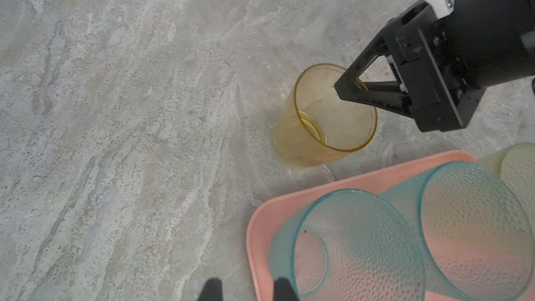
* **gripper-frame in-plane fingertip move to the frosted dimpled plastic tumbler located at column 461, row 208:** right by 135 millimetres, down by 49 millimetres
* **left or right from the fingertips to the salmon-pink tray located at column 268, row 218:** right
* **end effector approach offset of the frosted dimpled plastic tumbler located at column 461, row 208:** 88 millimetres
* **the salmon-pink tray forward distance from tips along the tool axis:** 149 millimetres
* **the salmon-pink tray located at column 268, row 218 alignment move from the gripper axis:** right by 18 millimetres, down by 114 millimetres
